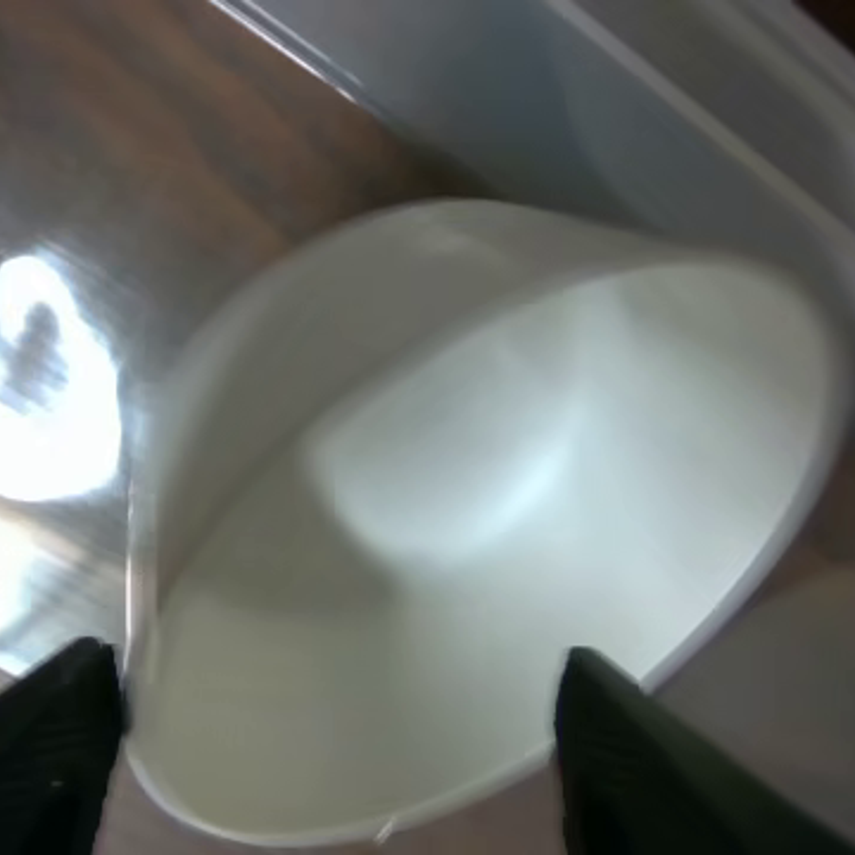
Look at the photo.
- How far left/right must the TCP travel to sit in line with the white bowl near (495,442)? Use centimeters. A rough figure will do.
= right: 4
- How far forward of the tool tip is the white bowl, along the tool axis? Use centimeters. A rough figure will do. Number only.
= 8
